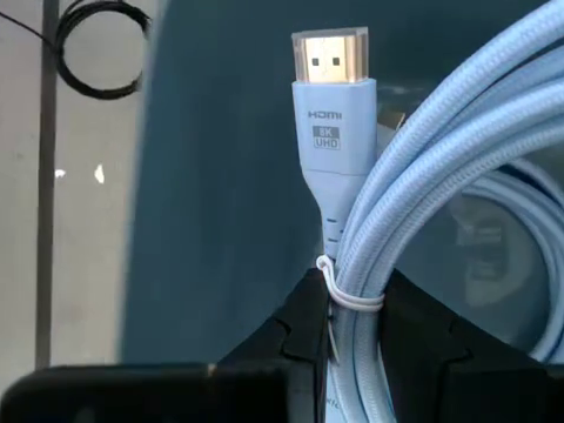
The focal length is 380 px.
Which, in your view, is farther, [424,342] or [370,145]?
[370,145]

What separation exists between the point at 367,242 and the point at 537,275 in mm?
136

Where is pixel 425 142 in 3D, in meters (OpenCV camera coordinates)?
(0.033, -0.016, 0.085)

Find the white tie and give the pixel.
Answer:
(340,299)

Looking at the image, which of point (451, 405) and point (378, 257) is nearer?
point (451, 405)

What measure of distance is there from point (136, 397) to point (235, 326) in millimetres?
145

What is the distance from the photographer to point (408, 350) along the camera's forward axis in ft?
0.238

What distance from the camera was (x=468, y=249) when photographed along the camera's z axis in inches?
7.11

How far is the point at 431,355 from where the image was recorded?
0.061 metres

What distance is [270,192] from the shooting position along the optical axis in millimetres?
182

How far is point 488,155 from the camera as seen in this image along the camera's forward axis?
81 mm

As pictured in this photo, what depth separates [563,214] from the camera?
0.159 m

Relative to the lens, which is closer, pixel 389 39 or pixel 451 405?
pixel 451 405

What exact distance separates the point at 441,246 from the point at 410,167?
114mm

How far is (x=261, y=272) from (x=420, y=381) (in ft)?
0.418

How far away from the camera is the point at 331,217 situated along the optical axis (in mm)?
105

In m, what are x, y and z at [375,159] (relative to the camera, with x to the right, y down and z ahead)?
(0.025, -0.014, 0.099)

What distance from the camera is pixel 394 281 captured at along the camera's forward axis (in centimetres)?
9.2
